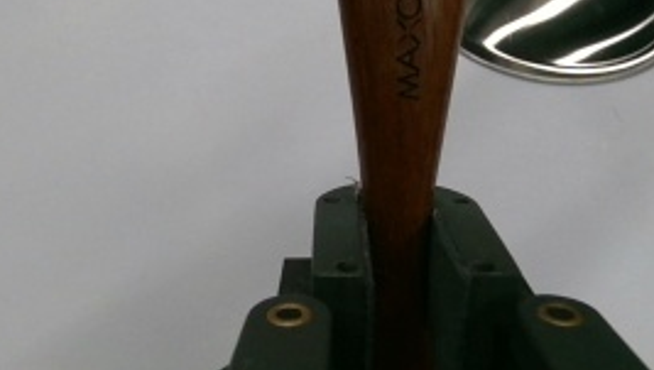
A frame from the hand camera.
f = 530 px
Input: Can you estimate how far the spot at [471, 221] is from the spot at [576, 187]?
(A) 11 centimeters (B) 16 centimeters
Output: B
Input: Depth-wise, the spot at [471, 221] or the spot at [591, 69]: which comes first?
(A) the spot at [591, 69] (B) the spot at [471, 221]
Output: B
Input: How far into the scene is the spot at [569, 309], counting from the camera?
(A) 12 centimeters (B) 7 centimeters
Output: B
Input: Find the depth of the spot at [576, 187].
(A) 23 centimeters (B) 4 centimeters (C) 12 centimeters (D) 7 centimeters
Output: A
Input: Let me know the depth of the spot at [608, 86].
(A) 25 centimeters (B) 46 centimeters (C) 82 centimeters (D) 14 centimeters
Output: A
